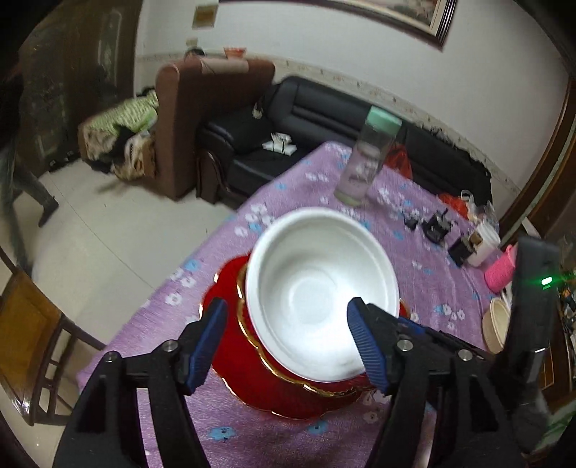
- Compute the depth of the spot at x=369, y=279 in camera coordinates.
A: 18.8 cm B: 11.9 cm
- A
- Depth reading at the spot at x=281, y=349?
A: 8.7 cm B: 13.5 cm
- B
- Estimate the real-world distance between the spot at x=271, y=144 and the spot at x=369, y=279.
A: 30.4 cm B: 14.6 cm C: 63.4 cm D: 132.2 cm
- D
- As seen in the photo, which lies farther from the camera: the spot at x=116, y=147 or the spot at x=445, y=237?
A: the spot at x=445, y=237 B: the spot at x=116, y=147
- B
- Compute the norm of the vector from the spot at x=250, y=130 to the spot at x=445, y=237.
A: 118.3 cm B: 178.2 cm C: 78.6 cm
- A
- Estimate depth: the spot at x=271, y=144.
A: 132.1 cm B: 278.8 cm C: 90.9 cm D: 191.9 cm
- A
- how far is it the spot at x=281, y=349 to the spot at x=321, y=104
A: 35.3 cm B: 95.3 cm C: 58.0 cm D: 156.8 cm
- D
